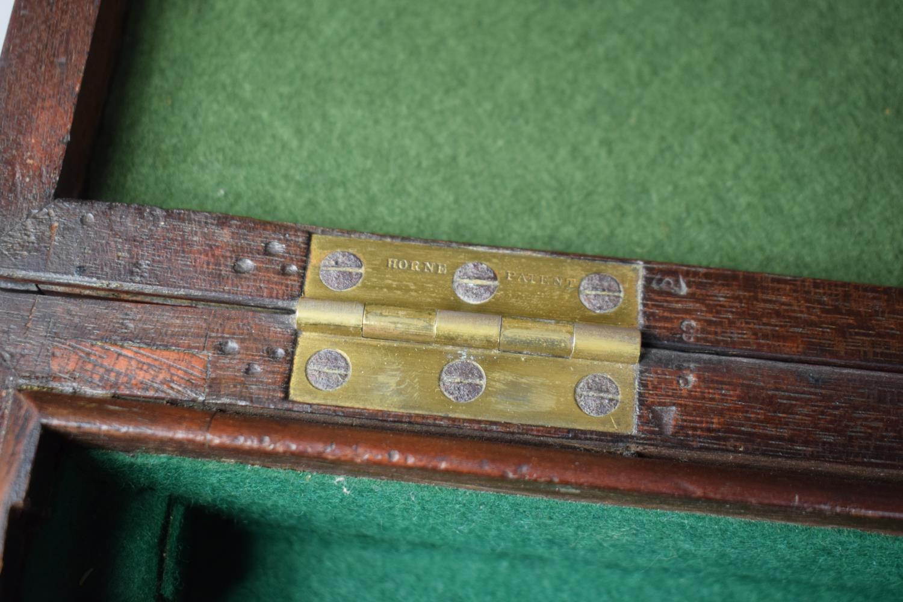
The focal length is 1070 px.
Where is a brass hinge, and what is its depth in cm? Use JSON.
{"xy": [469, 332], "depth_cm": 15.6}
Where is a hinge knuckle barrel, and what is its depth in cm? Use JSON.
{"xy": [472, 329], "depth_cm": 15.6}
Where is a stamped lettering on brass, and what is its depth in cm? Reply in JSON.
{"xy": [540, 279], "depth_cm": 16.0}
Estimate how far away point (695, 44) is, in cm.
18.8
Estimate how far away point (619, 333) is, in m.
0.156
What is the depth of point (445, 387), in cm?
15.6
